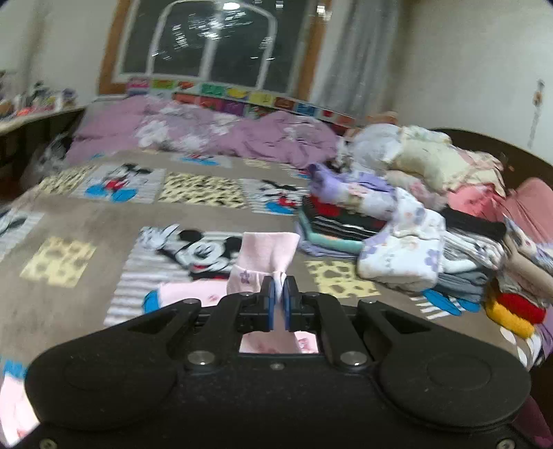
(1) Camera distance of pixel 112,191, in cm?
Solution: approx. 66.7 cm
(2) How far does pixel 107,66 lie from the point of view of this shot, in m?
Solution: approx. 1.214 m
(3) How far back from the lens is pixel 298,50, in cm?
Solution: approx. 159.4 cm
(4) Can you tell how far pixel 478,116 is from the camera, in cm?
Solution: approx. 108.6 cm
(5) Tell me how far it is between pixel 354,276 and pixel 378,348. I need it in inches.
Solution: approx. 20.3 in
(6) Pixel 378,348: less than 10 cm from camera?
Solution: yes
